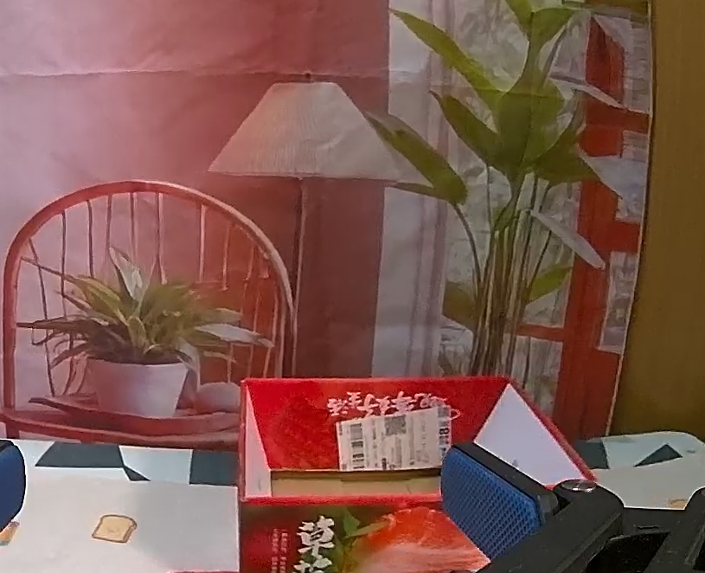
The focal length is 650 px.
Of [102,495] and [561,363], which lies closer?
[102,495]

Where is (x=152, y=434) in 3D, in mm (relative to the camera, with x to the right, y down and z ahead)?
(-286, 216, 886)

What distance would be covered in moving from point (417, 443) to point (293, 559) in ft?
0.88

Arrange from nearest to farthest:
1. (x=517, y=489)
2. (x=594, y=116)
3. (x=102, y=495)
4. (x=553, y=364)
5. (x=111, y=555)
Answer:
(x=517, y=489) < (x=111, y=555) < (x=102, y=495) < (x=594, y=116) < (x=553, y=364)

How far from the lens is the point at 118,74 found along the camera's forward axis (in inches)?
29.21

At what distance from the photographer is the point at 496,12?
778 millimetres

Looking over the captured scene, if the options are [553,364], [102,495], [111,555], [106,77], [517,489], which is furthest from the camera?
[553,364]

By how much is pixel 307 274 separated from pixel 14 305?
1.352 ft

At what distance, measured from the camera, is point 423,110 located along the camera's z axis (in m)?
0.80

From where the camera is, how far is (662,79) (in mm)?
821

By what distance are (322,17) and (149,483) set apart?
600mm

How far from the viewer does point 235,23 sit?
74.5cm

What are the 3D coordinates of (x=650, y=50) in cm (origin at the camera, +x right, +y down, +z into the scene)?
(44.1, -33.0, 81.1)

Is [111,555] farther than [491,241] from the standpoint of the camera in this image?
No

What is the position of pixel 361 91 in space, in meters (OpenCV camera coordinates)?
(0.016, -0.244, 0.788)

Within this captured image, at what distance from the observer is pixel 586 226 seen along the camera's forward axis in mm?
873

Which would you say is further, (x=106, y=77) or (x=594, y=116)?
(x=594, y=116)

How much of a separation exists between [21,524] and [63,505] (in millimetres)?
57

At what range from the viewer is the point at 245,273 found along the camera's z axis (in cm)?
83.7

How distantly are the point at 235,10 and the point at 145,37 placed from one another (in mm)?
118

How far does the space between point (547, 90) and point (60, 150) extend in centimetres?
65.1

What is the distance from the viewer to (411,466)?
73.0 centimetres

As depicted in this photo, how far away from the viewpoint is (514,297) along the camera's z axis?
2.922ft
